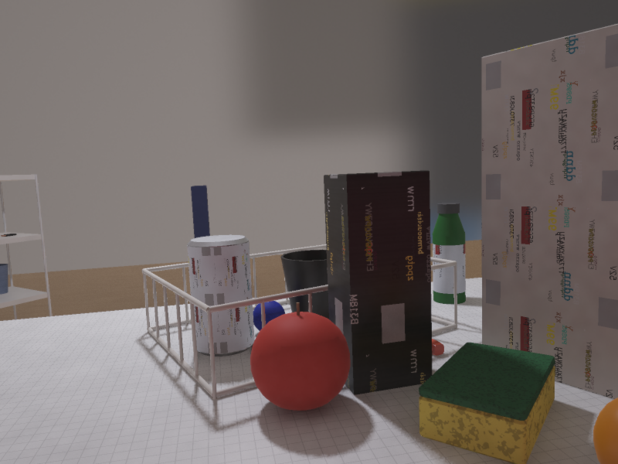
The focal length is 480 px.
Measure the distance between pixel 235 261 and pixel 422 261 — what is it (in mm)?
195

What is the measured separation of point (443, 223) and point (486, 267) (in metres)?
0.213

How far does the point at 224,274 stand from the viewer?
497 millimetres

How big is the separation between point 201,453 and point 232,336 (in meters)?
0.181

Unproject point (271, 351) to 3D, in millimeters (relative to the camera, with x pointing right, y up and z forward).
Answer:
(-28, -89, 362)

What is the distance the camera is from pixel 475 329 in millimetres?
562

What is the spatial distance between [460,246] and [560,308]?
259mm

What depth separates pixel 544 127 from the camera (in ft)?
1.317

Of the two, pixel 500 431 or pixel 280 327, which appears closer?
pixel 500 431

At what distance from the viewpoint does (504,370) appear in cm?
35.8

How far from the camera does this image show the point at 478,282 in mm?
790

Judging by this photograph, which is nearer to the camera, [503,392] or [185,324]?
[503,392]

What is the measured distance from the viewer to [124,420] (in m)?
0.381

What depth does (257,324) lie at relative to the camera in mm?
564

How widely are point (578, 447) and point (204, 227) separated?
2.733 meters

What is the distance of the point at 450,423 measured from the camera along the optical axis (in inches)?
12.73

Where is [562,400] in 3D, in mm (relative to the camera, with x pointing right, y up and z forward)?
(201, -134, 382)

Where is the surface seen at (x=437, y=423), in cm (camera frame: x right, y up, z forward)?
(8.8, -13.0, 32.9)

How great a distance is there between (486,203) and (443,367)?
0.167 meters

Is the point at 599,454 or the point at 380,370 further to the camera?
the point at 380,370

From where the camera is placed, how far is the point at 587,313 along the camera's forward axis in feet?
1.280

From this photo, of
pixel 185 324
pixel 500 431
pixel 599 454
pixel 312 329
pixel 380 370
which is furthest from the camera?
pixel 185 324

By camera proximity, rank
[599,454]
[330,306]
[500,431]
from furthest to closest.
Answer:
1. [330,306]
2. [500,431]
3. [599,454]
